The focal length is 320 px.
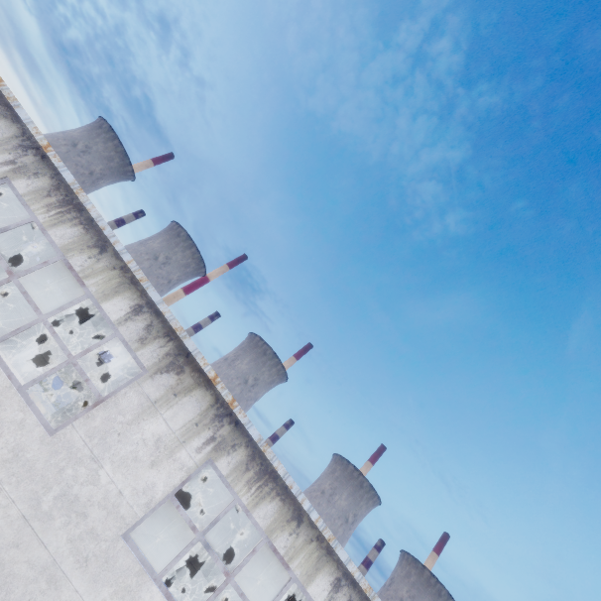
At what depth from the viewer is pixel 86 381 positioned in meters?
6.84

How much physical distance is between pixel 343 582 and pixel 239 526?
54.7ft

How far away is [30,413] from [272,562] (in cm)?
5941

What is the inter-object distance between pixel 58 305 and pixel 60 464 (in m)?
18.6

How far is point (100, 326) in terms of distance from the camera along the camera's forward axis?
21394 mm

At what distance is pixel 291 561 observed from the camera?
23.6ft

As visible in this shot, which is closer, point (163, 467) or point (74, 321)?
point (163, 467)

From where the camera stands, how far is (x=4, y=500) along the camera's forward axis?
5823 mm

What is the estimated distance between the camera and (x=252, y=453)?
755 cm

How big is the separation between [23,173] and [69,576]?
8.59m

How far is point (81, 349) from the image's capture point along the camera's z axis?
2063 centimetres

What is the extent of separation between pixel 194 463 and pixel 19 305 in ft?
67.2

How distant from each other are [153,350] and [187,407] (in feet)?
5.08

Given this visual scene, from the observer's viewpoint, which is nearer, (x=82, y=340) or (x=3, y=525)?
(x=3, y=525)

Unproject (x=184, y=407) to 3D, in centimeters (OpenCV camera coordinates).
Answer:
(-268, 247, 732)

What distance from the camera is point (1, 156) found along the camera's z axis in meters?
7.44

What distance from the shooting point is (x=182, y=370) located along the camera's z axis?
296 inches

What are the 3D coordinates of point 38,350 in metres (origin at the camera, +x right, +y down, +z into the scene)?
(-16.41, 3.15, 19.81)

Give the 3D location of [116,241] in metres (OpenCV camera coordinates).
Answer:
(-4.31, -1.37, 7.43)

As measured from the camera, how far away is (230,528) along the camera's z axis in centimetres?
2077

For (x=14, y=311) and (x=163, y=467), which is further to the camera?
(x=14, y=311)
